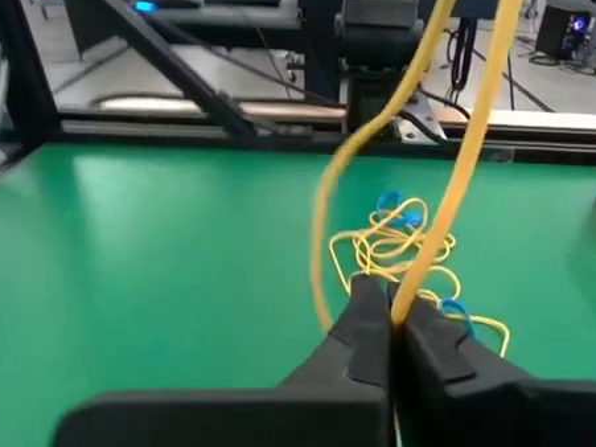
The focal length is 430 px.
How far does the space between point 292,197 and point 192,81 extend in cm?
15.7

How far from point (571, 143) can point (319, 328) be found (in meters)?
0.398

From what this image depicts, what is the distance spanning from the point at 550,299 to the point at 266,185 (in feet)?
0.855

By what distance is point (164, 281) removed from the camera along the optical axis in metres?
0.307

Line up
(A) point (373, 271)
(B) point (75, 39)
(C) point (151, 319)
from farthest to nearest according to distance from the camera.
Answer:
(B) point (75, 39) > (A) point (373, 271) > (C) point (151, 319)

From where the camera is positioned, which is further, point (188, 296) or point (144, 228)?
point (144, 228)

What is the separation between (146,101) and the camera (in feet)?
1.852

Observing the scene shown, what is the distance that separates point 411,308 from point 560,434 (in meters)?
0.052

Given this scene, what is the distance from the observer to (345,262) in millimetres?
320

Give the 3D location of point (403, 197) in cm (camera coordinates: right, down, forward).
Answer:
(10.0, -2.4, 39.5)

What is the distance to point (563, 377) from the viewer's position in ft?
0.759

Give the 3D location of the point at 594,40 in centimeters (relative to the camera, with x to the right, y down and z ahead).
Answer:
(277.0, -172.0, 372.0)

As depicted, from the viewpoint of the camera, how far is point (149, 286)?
304mm

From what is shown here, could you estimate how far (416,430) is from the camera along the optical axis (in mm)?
73

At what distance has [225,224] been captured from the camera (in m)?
0.364

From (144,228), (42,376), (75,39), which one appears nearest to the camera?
(42,376)

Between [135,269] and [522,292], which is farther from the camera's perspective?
[135,269]

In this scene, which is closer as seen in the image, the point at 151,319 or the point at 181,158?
the point at 151,319

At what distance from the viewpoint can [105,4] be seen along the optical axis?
402mm

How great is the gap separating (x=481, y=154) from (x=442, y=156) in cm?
4.5

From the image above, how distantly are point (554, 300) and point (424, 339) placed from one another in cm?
26.4

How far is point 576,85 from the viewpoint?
3.367 meters

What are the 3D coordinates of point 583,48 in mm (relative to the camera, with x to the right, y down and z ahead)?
(2701, -1663, 3774)
